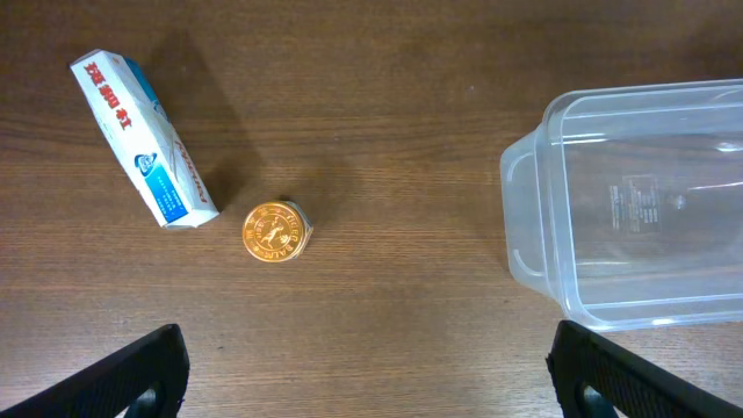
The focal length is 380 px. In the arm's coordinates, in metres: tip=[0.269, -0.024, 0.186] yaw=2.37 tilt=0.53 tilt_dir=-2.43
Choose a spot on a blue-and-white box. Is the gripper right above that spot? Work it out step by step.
Blue-and-white box: at (145, 139)
Where the gripper would land: (359, 272)
Error right in the picture ~ -0.139 m
Error up in the picture ~ 0.088 m
Picture right, in the arm's axes = (cos(yaw), sin(yaw)) = (cos(2.37), sin(2.37)) = (-0.717, 0.697)
Picture up, in the arm's axes = (-sin(yaw), cos(yaw)) = (-0.697, -0.717)
Move = error right * picture right + error up * picture up = -0.139 * (-0.717, 0.697) + 0.088 * (-0.697, -0.717) = (0.038, -0.160) m
Goal = tip + move = (0.269, -0.024) + (0.038, -0.160) = (0.307, -0.184) m
Length of the move = sqrt(0.038**2 + (-0.160)**2) = 0.164 m
Lined up (within 0.02 m)? 0.164 >= 0.02, so no
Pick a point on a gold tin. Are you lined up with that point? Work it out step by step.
Gold tin: at (276, 230)
Where the gripper would land: (359, 272)
Error right in the picture ~ -0.053 m
Error up in the picture ~ 0.031 m
Picture right, in the arm's axes = (cos(yaw), sin(yaw)) = (cos(2.37), sin(2.37)) = (-0.717, 0.697)
Picture up, in the arm's axes = (-sin(yaw), cos(yaw)) = (-0.697, -0.717)
Move = error right * picture right + error up * picture up = -0.053 * (-0.717, 0.697) + 0.031 * (-0.697, -0.717) = (0.016, -0.059) m
Goal = tip + move = (0.269, -0.024) + (0.016, -0.059) = (0.285, -0.083) m
Length of the move = sqrt(0.016**2 + (-0.059)**2) = 0.061 m
Lined up (within 0.02 m)? 0.061 >= 0.02, so no
